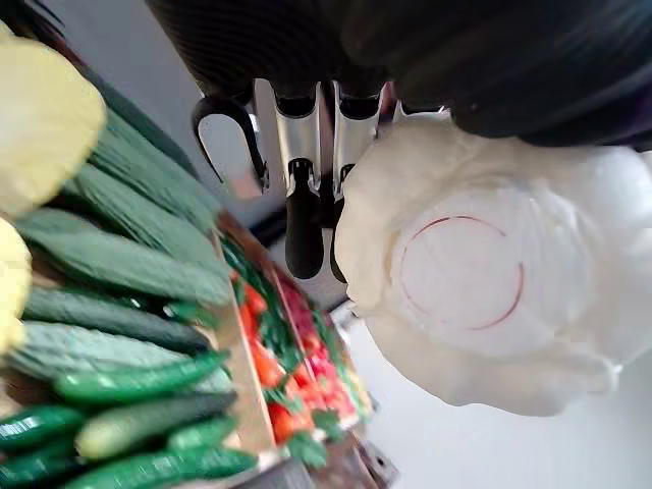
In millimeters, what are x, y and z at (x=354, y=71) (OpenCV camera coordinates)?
(5, -45, 77)

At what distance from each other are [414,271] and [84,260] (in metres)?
0.397

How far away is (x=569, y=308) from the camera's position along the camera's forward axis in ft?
0.218

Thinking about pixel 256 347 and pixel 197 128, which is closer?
pixel 197 128

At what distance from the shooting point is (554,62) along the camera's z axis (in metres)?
0.044

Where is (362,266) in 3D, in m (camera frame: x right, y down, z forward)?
(0.008, 0.003, 0.087)

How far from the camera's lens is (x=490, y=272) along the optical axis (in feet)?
0.227

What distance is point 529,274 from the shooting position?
66 millimetres

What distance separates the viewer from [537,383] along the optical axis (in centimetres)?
7.4

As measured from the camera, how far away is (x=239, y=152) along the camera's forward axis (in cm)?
10.9

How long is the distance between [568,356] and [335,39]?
0.086 m

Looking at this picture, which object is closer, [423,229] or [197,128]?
[423,229]

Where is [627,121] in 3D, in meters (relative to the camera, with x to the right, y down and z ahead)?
(0.048, -0.022, 0.051)

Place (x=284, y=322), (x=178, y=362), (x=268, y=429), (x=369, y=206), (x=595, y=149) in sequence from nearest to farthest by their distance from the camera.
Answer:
(x=595, y=149) < (x=369, y=206) < (x=178, y=362) < (x=268, y=429) < (x=284, y=322)

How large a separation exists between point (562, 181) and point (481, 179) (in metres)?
0.015

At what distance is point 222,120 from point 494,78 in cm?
7.7

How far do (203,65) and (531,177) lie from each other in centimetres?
8.1

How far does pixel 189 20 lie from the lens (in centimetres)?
6.4

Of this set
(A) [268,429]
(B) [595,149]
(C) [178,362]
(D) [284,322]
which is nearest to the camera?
(B) [595,149]

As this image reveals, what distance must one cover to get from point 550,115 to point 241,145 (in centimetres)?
8.9

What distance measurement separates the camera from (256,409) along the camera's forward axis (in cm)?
55.4

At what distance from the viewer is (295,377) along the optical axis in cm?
73.9

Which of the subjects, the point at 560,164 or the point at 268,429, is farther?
the point at 268,429
